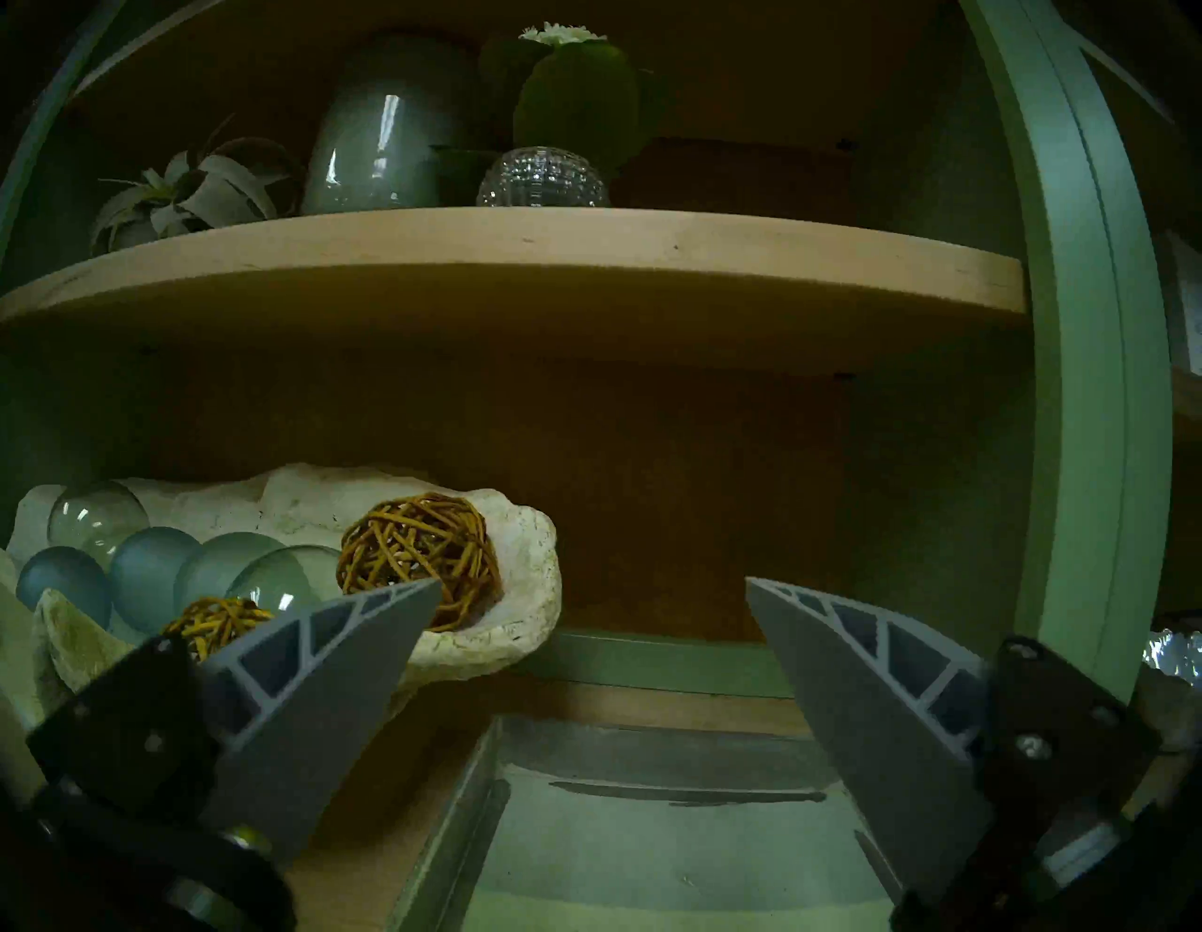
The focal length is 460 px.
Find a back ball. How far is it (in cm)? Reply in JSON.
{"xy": [419, 552], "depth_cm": 21.9}
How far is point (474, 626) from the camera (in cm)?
23.1
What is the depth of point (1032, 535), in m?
0.18
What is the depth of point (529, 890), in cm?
21.2
